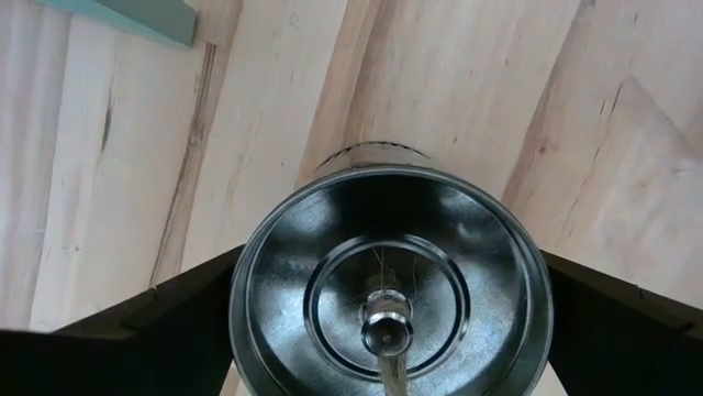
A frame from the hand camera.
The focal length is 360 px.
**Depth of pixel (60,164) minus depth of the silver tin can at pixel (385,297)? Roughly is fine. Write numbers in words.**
eight centimetres

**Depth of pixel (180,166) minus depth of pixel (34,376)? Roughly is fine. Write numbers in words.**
twelve centimetres

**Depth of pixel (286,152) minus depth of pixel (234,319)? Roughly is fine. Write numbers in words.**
seven centimetres

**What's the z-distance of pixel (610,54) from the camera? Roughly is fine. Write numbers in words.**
fifteen centimetres

